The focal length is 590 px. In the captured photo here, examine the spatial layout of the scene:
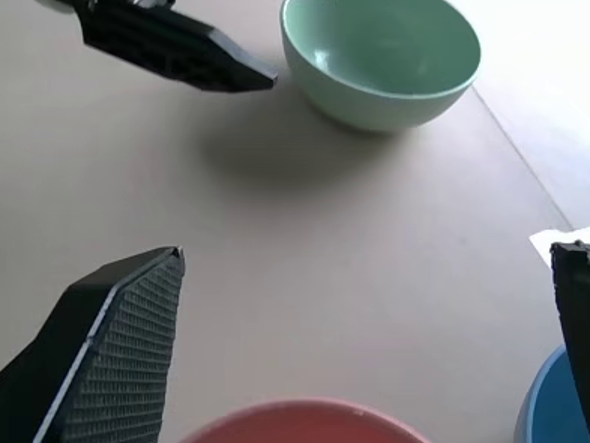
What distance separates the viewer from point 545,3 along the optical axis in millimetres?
552

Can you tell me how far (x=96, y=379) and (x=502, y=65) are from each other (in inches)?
18.64

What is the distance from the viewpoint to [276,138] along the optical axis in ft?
1.231

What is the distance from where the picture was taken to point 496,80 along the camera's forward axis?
46.0 cm

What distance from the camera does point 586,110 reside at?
45.8 cm

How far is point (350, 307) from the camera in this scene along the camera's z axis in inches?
12.35

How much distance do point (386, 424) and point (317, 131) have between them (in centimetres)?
21.7

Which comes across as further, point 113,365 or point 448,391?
point 448,391

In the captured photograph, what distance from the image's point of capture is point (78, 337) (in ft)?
0.229

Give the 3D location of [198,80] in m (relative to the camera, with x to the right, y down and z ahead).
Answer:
(-0.039, -0.058, 0.242)

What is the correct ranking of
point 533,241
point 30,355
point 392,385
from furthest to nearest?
point 533,241 > point 392,385 > point 30,355

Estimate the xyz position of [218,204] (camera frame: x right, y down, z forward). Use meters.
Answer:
(-0.043, -0.009, 0.337)

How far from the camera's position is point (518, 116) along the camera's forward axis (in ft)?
1.434

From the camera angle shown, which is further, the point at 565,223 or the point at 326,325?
the point at 565,223

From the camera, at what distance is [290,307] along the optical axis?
1.009 feet

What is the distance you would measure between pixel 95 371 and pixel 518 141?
15.94 inches

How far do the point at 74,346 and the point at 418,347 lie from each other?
0.850 ft

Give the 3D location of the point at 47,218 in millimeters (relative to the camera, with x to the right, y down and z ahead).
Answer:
(-130, -2, 314)

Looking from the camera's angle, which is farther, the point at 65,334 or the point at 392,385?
the point at 392,385

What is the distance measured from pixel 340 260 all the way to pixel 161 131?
13.5cm

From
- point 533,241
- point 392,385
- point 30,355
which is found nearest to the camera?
point 30,355

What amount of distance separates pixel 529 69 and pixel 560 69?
0.032 m

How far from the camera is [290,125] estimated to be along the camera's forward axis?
38.5cm
